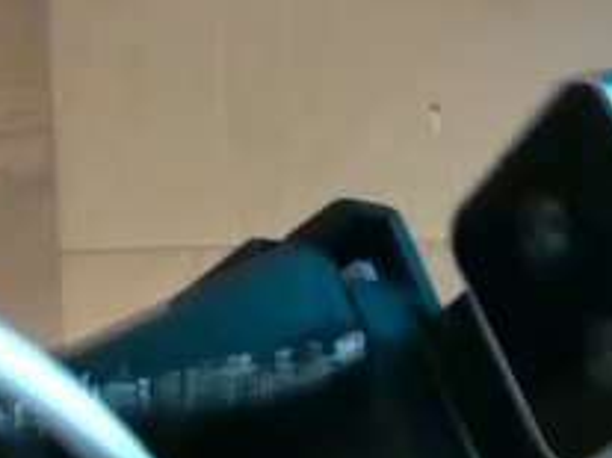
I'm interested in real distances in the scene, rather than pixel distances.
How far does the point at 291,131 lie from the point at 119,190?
176mm

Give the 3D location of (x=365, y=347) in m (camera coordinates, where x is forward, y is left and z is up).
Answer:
(0.153, -0.009, -0.019)

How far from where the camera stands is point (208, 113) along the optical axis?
91.0 centimetres

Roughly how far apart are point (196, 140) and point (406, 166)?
0.20 m

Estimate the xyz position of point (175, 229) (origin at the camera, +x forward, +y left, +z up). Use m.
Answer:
(0.920, 0.126, 0.000)

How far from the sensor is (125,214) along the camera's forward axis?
0.93 meters

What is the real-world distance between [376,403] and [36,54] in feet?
2.62

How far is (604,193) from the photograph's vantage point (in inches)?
4.84

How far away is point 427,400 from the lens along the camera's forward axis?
0.517ft

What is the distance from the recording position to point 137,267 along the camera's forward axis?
0.93 meters

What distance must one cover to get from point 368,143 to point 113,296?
0.938 feet

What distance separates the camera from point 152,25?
91.1 cm

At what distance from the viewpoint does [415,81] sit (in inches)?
34.89

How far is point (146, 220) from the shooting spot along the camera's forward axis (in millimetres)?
923

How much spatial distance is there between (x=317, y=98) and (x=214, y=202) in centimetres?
13.8

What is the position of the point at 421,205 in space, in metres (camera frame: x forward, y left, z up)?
(0.892, -0.105, 0.022)

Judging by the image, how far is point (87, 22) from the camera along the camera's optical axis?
91.8cm

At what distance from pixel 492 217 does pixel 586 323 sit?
0.02 m
